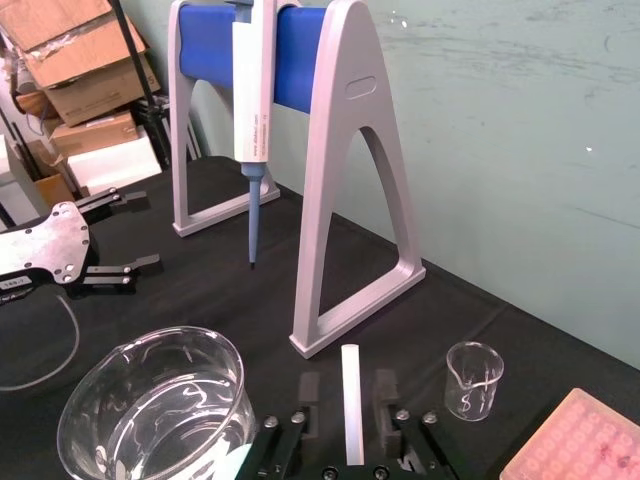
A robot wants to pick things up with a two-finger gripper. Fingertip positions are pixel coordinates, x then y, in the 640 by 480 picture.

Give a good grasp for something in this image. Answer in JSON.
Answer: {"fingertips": [[430, 373], [511, 398]]}

